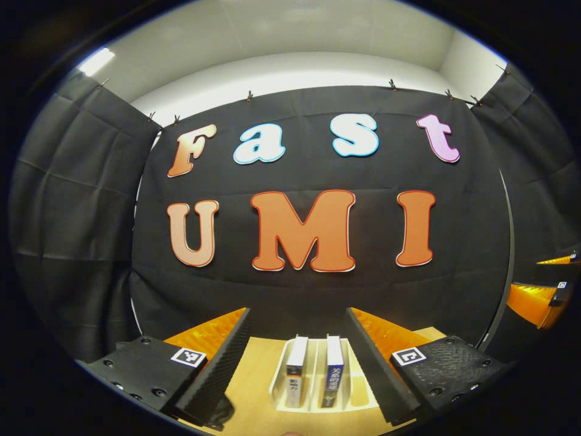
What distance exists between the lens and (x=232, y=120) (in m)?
0.86

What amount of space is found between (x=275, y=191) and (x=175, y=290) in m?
0.73

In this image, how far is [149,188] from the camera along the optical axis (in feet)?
2.91

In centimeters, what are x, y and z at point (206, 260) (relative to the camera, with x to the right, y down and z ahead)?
(-36.0, 20.0, 75.1)

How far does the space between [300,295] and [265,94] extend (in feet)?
3.74

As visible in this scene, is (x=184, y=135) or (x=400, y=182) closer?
(x=400, y=182)

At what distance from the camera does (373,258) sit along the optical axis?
25.45 inches

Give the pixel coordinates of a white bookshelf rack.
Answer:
(279,378)

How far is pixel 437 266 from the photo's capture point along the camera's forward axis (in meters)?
0.60

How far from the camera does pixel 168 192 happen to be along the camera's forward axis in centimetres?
84.8

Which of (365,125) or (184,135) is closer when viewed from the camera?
(365,125)

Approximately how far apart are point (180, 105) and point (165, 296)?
140.0cm

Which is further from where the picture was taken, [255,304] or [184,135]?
[184,135]

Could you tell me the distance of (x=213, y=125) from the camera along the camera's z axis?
88.1 centimetres

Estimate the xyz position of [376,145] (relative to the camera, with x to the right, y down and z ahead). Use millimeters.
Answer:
(344, -336, 675)

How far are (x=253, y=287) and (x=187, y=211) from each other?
0.48 meters

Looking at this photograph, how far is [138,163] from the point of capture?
2.877 ft

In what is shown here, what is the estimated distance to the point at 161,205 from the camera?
846mm
